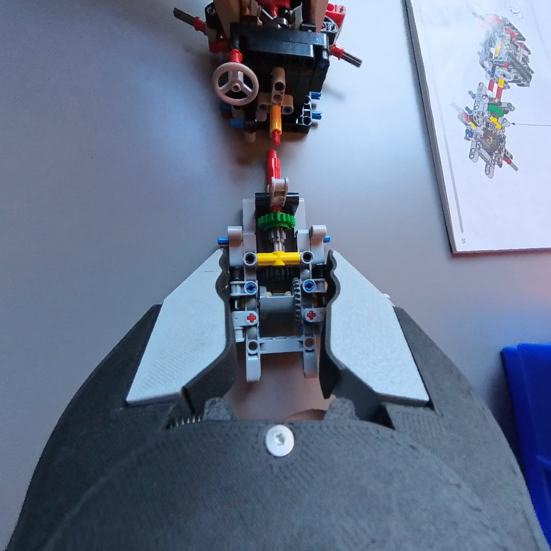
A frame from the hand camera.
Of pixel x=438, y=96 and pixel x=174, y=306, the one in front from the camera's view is pixel x=174, y=306.
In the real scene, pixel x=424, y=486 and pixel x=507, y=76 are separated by 31.4 cm, point to point.
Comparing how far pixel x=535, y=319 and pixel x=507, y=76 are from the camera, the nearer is pixel x=535, y=319.
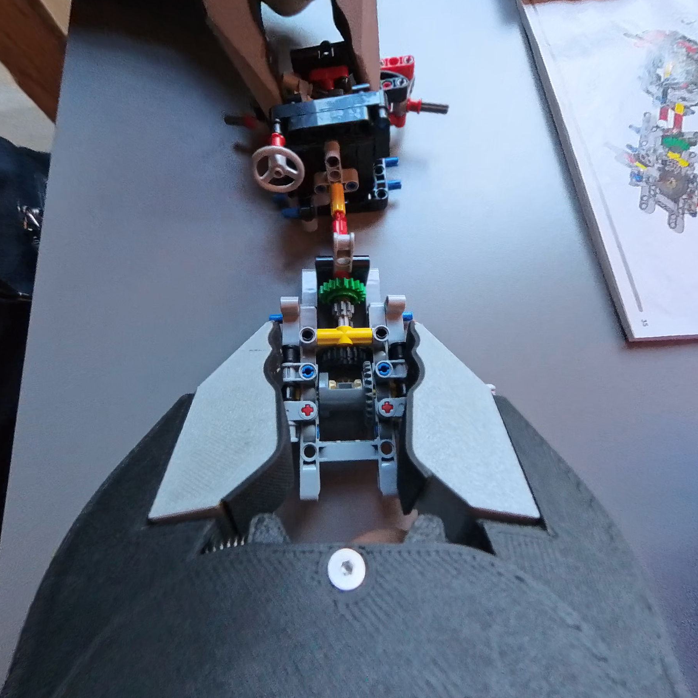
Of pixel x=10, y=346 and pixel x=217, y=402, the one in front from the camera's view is pixel x=217, y=402.
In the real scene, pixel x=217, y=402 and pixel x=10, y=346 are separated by 21.3 cm, point to point.
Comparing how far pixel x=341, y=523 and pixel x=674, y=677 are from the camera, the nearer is pixel x=674, y=677.
